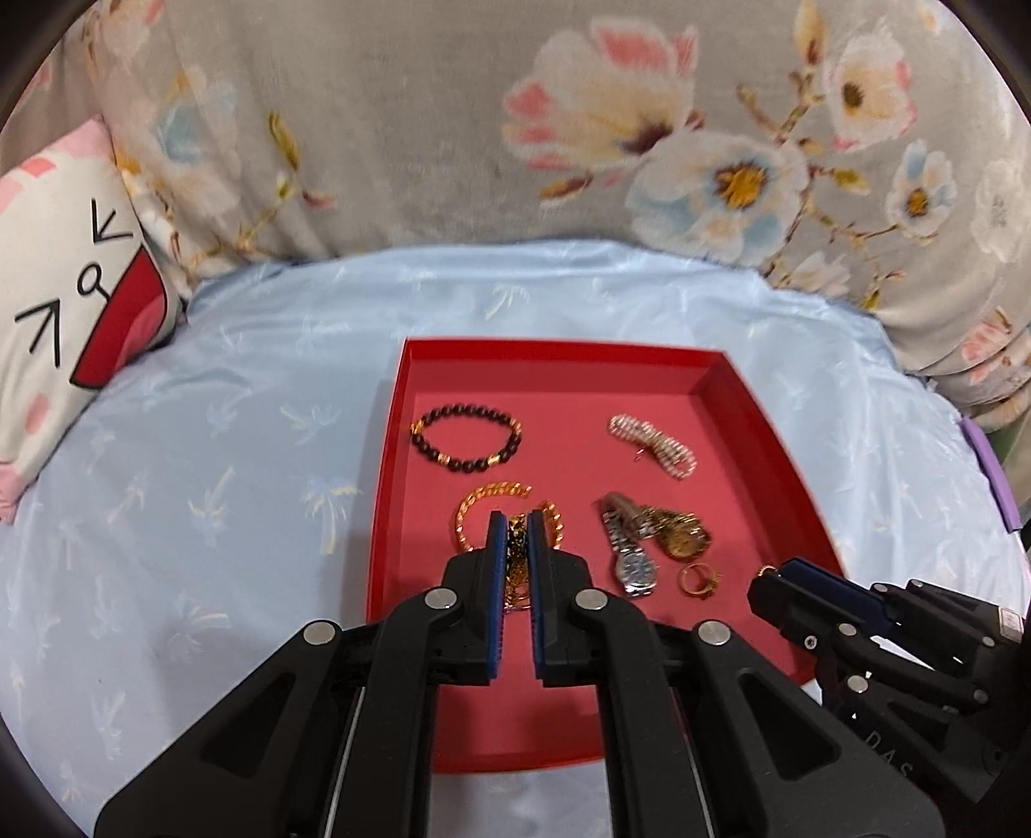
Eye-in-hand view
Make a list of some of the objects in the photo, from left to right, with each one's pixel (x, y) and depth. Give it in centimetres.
- black bead bracelet: [418, 439], 24.7 cm
- gold bangle: [553, 517], 22.0 cm
- gold ring: [711, 579], 19.9 cm
- red box: [757, 510], 23.5 cm

